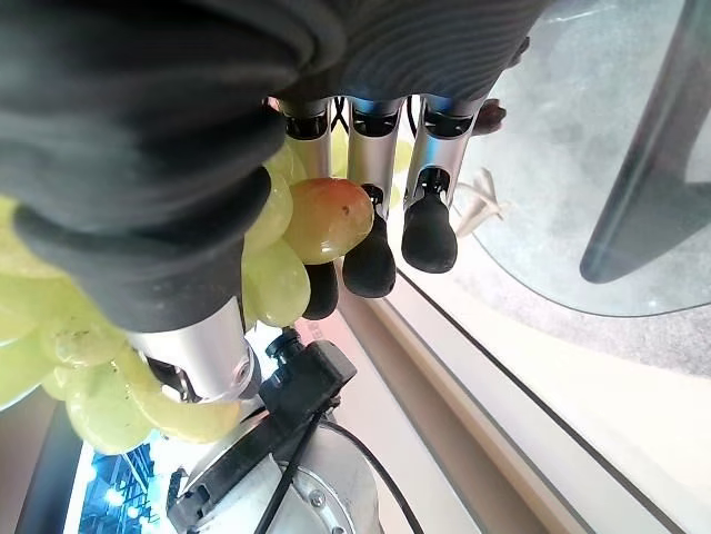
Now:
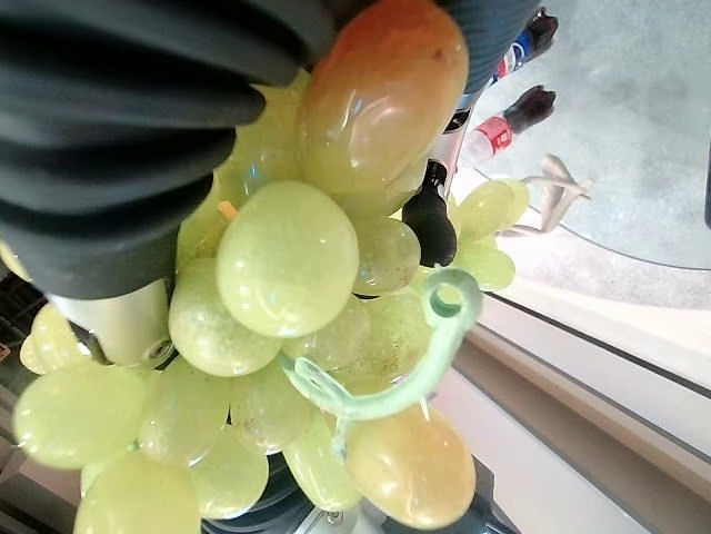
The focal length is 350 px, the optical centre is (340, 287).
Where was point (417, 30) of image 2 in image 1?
moved
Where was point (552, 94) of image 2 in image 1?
[503, 111]
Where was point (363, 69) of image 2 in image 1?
moved
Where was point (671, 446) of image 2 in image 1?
[502, 441]
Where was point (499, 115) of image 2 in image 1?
hidden
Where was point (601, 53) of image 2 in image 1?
[565, 91]
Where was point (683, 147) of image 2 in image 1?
[596, 201]
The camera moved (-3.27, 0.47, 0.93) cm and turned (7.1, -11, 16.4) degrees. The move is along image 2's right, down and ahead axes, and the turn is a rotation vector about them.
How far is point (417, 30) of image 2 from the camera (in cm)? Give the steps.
In image 1: it moved, so can't triangulate
Depth by eye ≈ 5.9 cm
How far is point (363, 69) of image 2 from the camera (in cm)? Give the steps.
In image 1: it moved, so can't triangulate
Depth by eye ≈ 6.1 cm
